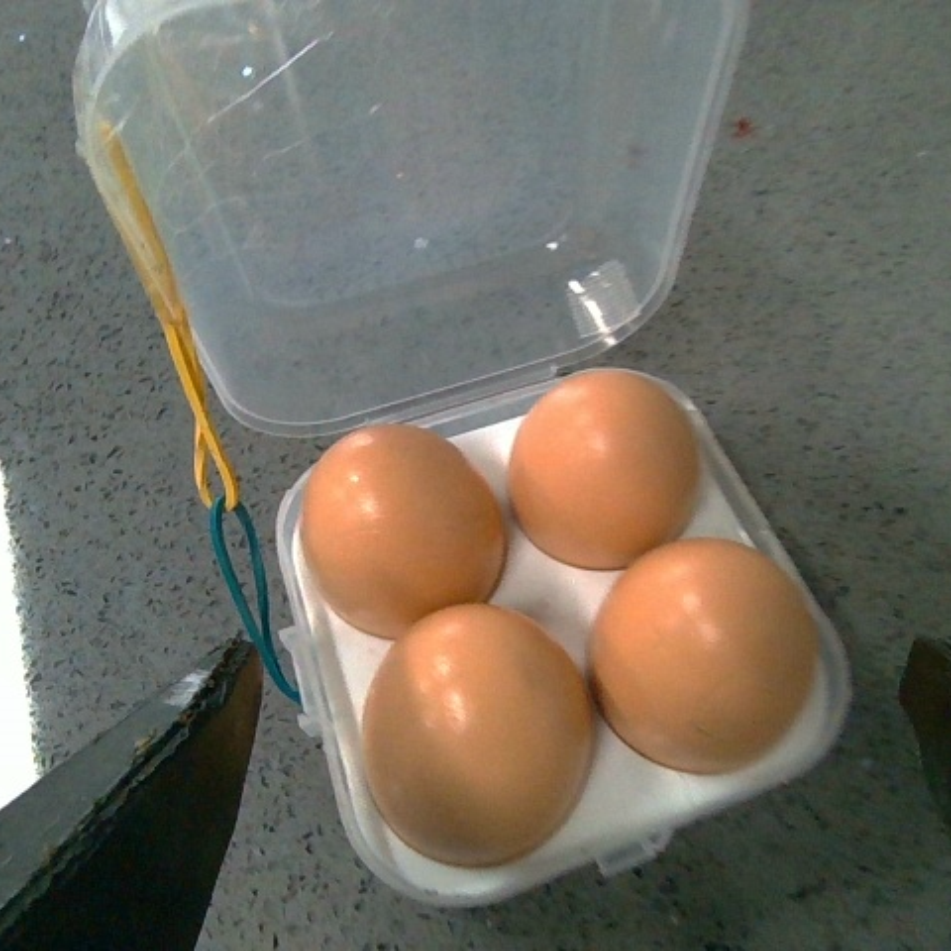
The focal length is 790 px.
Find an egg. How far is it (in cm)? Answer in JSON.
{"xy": [474, 730], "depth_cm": 12.7}
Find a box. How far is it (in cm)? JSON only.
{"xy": [526, 866], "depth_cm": 13.8}
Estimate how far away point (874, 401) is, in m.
0.24
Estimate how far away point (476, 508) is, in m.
0.16
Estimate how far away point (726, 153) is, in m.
0.31
